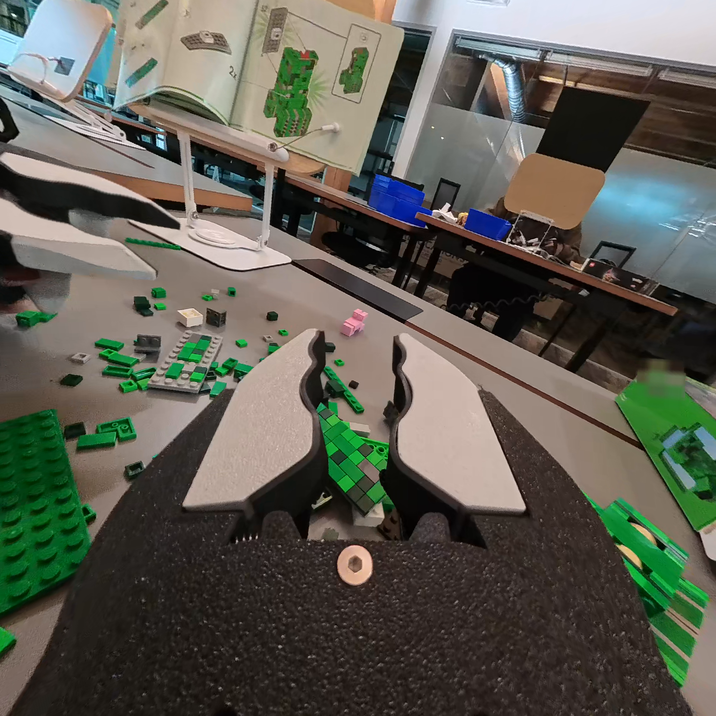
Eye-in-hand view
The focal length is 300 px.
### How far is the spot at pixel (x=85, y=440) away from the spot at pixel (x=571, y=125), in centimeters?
~168.9 cm

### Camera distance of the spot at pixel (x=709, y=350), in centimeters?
280.4 cm or so.

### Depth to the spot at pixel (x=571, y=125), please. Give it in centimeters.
Close to 116.6 cm.

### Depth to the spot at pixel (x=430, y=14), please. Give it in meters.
3.030 m.

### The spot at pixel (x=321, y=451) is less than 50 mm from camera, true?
no

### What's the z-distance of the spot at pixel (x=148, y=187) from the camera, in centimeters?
56.1 cm or so.

